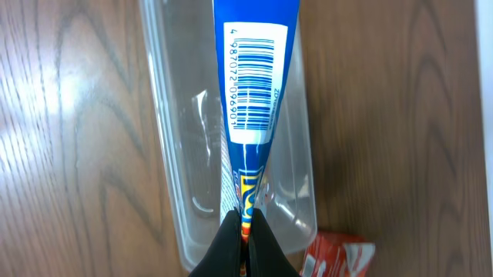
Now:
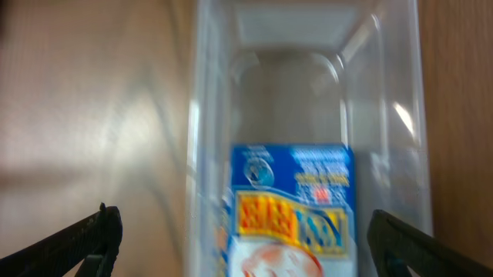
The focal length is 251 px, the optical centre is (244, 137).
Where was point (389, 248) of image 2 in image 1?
on the gripper
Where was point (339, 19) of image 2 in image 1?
out of view
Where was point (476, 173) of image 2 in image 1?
[339, 63]
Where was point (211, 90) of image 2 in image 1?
[139, 10]
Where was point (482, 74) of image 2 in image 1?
out of view
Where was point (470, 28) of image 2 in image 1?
out of view
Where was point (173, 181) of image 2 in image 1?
[120, 92]
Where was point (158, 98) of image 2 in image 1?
[89, 19]
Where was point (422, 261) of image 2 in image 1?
on the gripper
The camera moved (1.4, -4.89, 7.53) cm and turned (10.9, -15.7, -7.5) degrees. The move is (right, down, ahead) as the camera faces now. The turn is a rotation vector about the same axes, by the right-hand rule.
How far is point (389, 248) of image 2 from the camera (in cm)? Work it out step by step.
Same point in image 1: it moves with the camera, so can't triangulate
Estimated depth ≈ 8.3 cm
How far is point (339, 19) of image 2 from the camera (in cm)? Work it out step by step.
Same point in image 1: out of view, so can't triangulate
Estimated depth ≈ 25.3 cm
